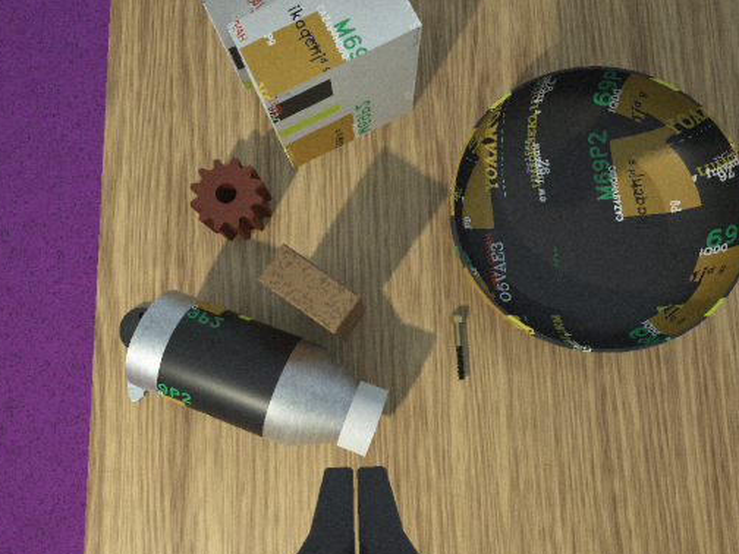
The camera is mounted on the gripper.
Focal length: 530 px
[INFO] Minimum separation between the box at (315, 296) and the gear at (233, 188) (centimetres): 3.1
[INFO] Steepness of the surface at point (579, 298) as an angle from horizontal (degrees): 0
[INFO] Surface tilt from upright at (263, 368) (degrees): 75
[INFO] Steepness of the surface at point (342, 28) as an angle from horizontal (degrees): 0
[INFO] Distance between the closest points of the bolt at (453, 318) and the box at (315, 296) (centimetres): 4.1
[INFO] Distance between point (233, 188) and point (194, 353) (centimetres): 8.8
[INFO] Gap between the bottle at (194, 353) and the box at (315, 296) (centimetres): 0.7
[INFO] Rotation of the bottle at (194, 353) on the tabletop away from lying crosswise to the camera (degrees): 20
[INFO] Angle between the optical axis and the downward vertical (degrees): 10
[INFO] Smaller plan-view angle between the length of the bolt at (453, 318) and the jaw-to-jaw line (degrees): 88
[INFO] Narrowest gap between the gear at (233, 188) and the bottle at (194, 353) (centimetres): 3.3
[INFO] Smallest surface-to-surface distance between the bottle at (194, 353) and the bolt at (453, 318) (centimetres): 3.7
